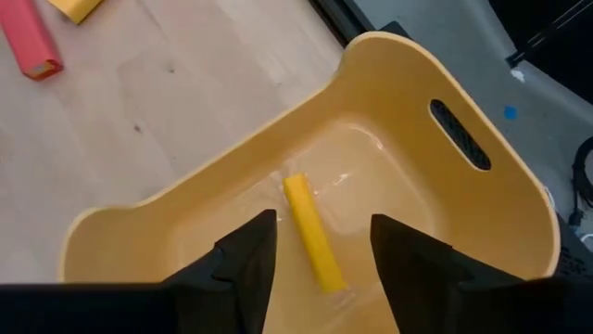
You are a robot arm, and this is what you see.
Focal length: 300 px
[request] What's the distance from the claw tips to the yellow block at (x=297, y=191)? Report lengths in centimeters.
[reply] 8.2
[request] What's the distance from the claw tips to the red block at (x=31, y=43)? Report lengths in centimeters.
[reply] 25.9
